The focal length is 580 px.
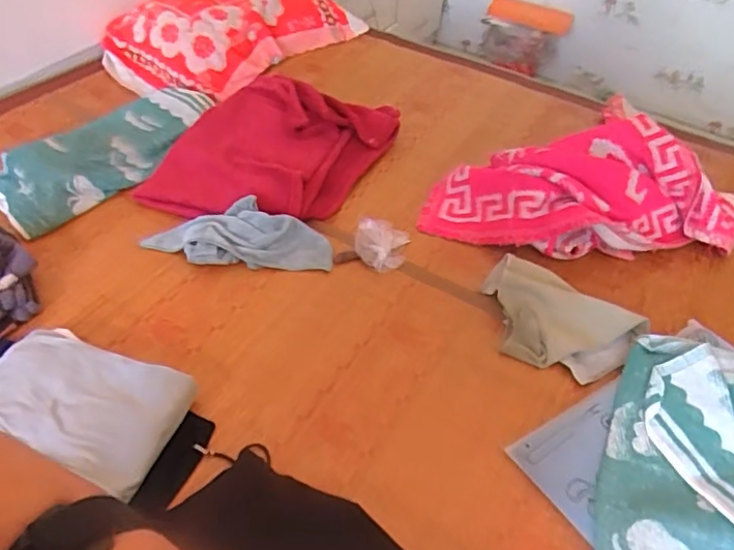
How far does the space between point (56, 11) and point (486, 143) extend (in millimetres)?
974

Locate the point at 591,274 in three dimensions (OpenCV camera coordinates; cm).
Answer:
(38.8, -0.1, 99.7)

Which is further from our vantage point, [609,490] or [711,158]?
[711,158]

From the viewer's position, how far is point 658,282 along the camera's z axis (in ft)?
3.249

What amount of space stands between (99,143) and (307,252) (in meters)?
0.467

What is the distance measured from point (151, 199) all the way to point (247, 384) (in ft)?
1.408

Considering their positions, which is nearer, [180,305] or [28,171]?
[180,305]

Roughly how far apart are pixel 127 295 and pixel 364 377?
400 mm

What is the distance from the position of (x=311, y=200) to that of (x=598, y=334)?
0.536 meters

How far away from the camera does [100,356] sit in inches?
30.38

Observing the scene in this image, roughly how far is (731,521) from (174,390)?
2.217 feet

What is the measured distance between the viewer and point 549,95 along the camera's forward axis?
130.8 centimetres

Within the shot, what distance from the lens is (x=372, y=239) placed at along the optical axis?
1.011 meters

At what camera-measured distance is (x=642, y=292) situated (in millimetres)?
981

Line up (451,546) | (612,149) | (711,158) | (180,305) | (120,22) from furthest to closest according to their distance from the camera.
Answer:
1. (120,22)
2. (711,158)
3. (612,149)
4. (180,305)
5. (451,546)

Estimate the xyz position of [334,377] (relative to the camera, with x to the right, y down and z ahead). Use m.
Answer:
(-0.046, 0.148, 0.836)

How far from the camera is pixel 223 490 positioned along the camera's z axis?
70.5 centimetres

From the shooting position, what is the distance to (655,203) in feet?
3.399

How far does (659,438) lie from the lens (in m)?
0.730

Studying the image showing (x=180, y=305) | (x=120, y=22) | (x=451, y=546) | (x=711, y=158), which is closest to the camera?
(x=451, y=546)

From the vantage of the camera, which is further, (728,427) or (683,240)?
(683,240)

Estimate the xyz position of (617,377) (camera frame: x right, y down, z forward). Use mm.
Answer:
(359, 148, 824)

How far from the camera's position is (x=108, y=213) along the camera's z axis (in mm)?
1042
